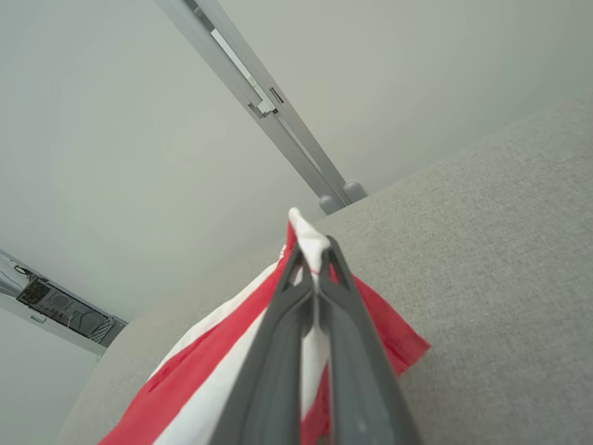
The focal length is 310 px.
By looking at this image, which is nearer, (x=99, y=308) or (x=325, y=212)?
(x=325, y=212)

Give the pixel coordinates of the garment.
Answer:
[206, 371]

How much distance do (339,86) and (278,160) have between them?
20.4cm

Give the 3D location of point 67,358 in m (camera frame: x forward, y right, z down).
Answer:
(0.877, -0.664, 0.393)

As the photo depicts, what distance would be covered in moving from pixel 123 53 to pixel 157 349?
535mm

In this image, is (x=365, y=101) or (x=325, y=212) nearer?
(x=365, y=101)

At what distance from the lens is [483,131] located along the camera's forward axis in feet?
1.909

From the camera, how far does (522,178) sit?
0.254 meters

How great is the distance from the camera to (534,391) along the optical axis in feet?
0.507

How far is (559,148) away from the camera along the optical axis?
0.254 meters

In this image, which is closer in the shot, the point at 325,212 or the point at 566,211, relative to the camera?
the point at 566,211

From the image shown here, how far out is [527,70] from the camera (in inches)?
19.97

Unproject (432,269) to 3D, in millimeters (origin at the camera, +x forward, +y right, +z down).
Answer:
(244, 110, 38)

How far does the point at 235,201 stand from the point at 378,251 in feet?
1.736

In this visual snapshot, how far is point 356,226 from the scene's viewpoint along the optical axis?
1.171ft

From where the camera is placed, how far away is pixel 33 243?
3.140ft

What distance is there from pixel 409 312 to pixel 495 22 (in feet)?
1.701

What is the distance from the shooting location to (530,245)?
209 millimetres
